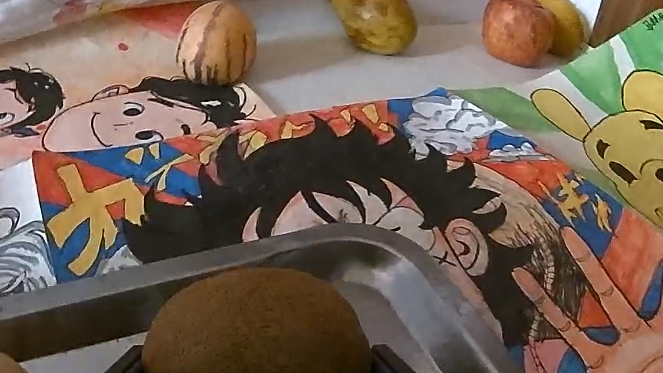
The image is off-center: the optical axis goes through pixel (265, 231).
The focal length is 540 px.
**Question:** Give three numbers, x, y, z, in centimeters: the position of the brown kiwi relative to the camera, with axes x right, y down, z forward.
**Answer:** (-0.1, 3.0, 11.6)

**Question:** Relative to the camera, what is the 3D location of the green-yellow mango? Give three values in centimeters along the axes x right, y down, z forward.
**Answer:** (8.2, -15.3, 35.9)

**Question:** where is the apple relative to the camera? answer as x, y, z in centimeters, using x right, y down, z forward.
**Answer:** (20.7, -16.0, 37.3)

